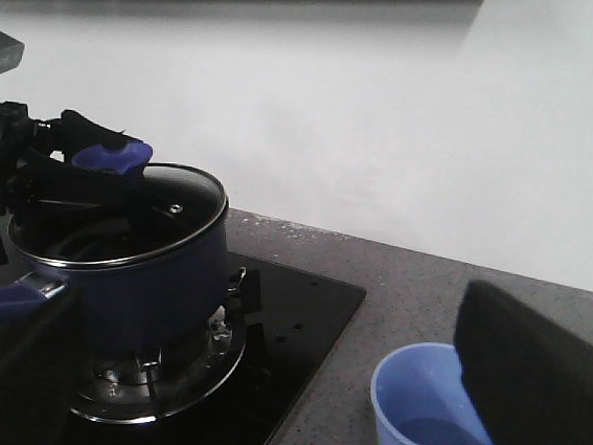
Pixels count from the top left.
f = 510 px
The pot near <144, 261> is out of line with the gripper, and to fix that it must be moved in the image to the right.
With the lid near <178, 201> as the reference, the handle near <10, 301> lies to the left in the picture.
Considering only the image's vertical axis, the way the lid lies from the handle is up.
